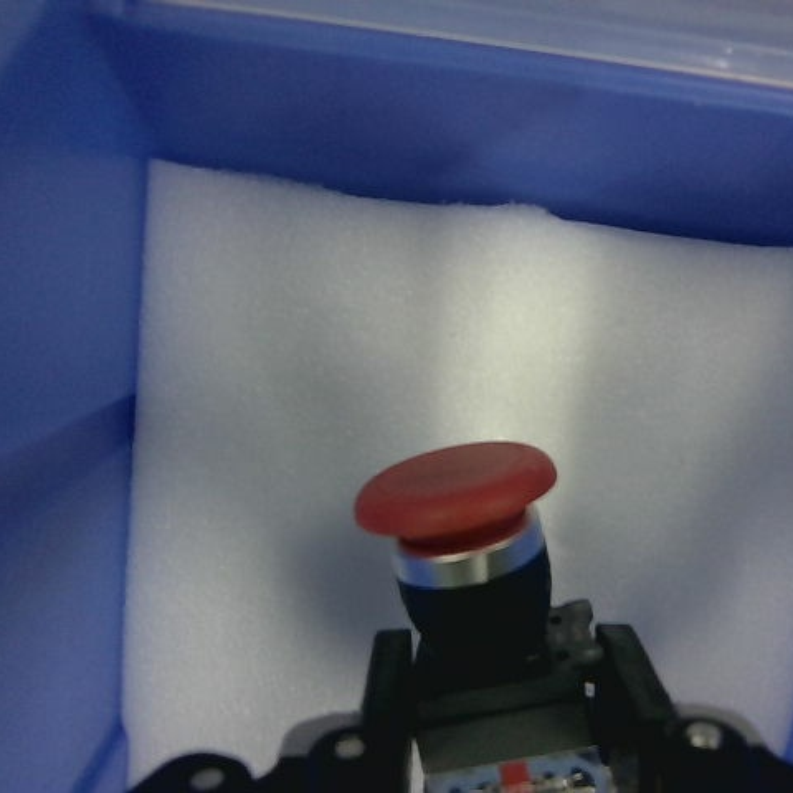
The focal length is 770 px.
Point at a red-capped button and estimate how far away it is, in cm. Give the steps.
Position in the image: (440, 499)
Endpoints: (356, 509), (553, 485)
Size in the image = √((553 − 356)² + (509 − 485)²) = 198 px
True size ≈ 3.6 cm
Depth = focal length × true size / size in the image = 770 × 3.6 / 198 = 14.0 cm
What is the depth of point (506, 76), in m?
0.139
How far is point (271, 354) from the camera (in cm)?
17.8
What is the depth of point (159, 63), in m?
0.140
